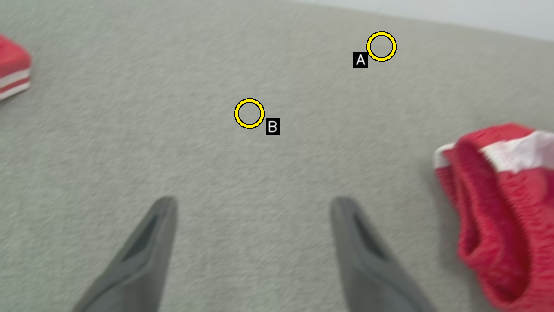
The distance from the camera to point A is 39 centimetres.
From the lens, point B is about 27 centimetres away.
